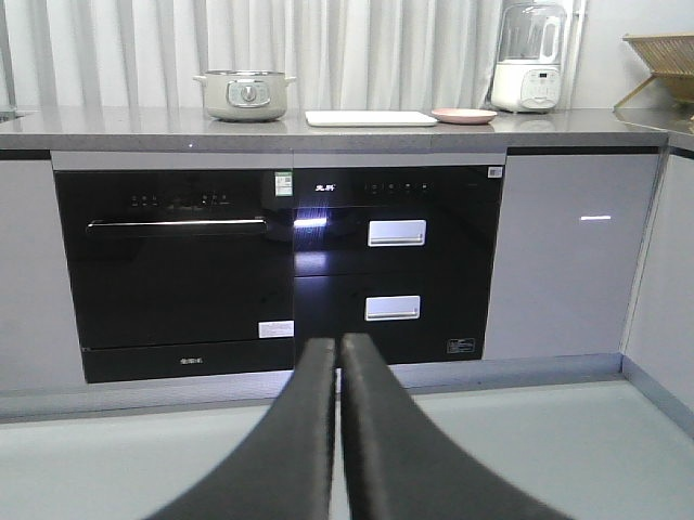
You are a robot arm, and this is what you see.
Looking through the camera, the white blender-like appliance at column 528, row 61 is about 185.2cm away.
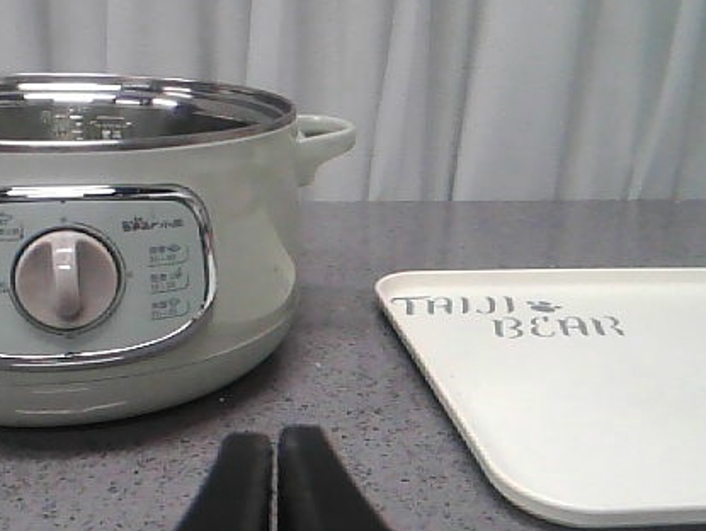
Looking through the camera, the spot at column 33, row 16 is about 71.1cm away.
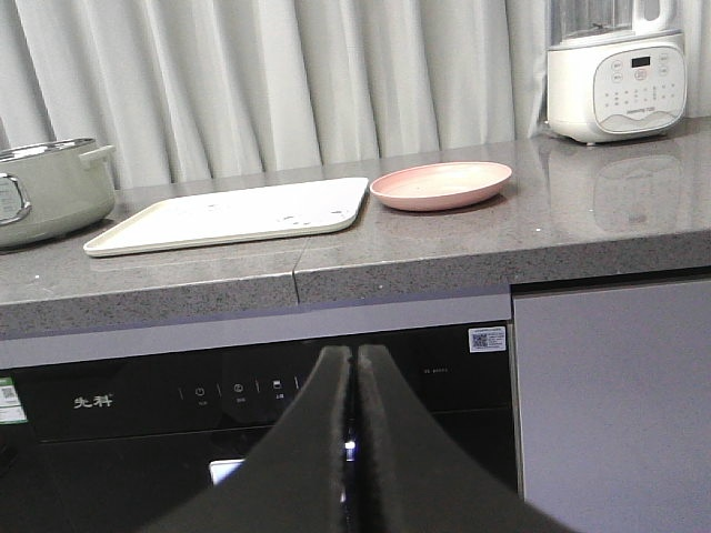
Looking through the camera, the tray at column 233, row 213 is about 85.6cm away.
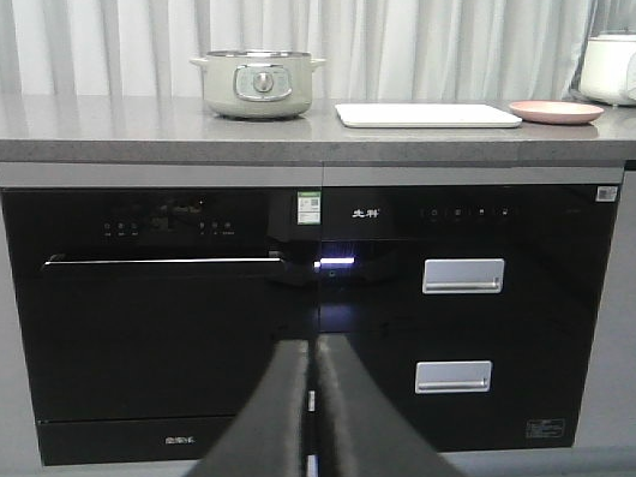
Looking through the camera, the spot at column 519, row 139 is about 112.7cm away.
